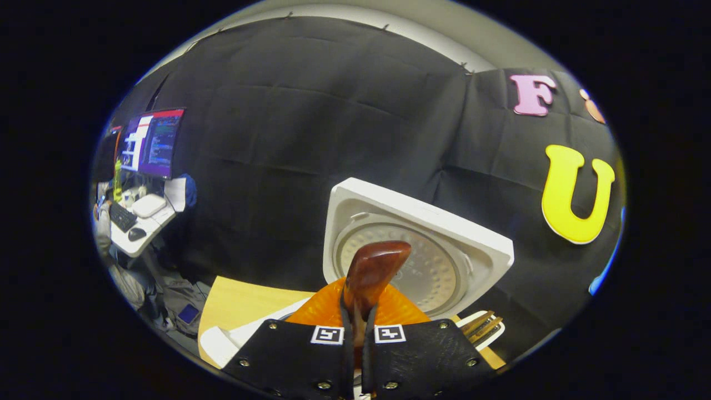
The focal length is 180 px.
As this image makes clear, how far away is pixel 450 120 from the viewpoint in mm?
600

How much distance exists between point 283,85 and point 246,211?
0.661 metres

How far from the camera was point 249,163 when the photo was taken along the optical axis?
0.645 m

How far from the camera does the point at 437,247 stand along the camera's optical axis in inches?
6.23

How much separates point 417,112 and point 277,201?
0.806 m

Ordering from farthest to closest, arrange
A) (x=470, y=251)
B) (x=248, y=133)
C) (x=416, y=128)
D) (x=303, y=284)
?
(x=303, y=284)
(x=416, y=128)
(x=248, y=133)
(x=470, y=251)

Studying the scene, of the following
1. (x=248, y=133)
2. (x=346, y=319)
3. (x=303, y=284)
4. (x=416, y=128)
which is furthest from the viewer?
(x=303, y=284)

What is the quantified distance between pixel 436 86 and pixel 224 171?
3.589 feet

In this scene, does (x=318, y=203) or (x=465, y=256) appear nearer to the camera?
(x=465, y=256)

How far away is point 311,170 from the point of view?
729mm

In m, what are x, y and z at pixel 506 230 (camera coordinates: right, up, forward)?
(0.475, -0.097, 0.404)

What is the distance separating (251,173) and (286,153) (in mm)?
187

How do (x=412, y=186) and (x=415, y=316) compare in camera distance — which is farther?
(x=412, y=186)

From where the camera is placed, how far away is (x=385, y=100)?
664 mm

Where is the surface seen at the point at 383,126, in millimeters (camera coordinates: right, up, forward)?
(122, 384, 716)

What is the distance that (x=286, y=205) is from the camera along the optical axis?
76.2 cm

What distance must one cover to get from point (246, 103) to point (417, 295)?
2.892ft

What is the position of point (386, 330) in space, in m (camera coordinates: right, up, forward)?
(0.015, -0.069, 0.064)

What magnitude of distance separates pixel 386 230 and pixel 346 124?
0.645m

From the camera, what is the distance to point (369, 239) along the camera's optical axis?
204mm

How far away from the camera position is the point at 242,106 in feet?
1.737

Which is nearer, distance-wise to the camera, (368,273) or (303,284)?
(368,273)

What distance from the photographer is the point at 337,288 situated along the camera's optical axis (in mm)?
118
